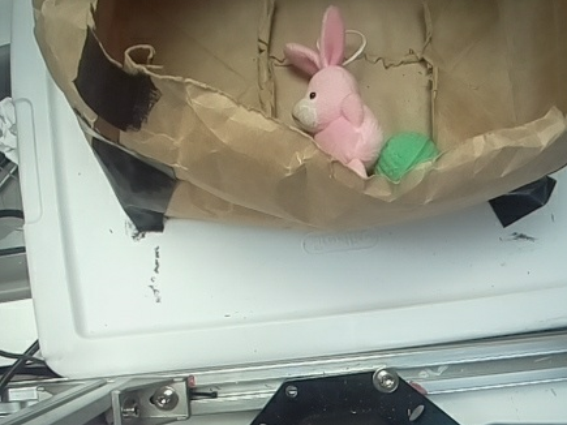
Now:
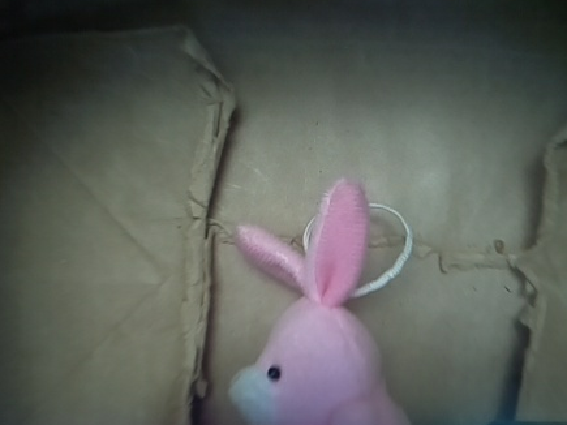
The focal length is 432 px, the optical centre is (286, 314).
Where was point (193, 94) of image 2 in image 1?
out of view
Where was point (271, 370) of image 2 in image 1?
[311, 94]
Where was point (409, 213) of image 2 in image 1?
[365, 41]
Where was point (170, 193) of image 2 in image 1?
[247, 44]
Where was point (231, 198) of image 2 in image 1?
[277, 44]
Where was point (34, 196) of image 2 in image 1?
[177, 54]
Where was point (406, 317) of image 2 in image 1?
[371, 90]
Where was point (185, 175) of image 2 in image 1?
[254, 34]
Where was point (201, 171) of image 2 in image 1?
[263, 30]
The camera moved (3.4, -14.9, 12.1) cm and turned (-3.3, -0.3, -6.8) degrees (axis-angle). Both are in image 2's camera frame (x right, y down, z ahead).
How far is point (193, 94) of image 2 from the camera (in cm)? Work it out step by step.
Same point in image 1: out of view, so can't triangulate
Depth ≈ 12.8 cm
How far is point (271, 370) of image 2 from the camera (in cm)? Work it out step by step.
Same point in image 1: (311, 94)
Lens distortion: small
Without the rotation = (311, 94) rotated by (3.3, 0.3, 6.8) degrees = (342, 66)
Parallax in y = 66 − 370 = -304 px
Pixels from centre = 66 − 314 = -248 px
Depth = (focal length × move down − pixels from centre × move ahead) ÷ parallax = (432 × (-14.9) − (-248) × 12.1) ÷ (-304) = (-6436.8 − (-3000.8)) ÷ (-304) = -3436 ÷ (-304) = 11.3 cm
